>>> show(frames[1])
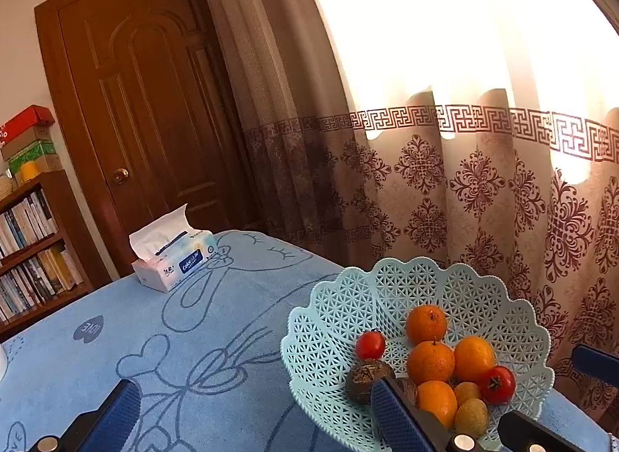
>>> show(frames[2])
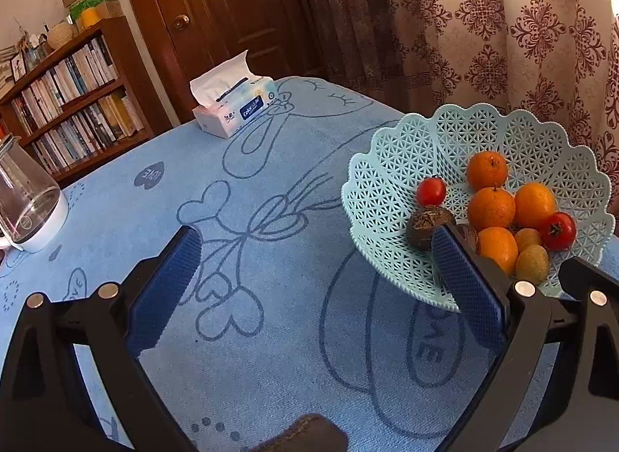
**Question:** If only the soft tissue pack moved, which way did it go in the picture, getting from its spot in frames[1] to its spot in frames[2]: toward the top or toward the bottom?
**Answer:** toward the top

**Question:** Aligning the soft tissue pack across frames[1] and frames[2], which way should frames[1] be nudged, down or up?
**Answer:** up

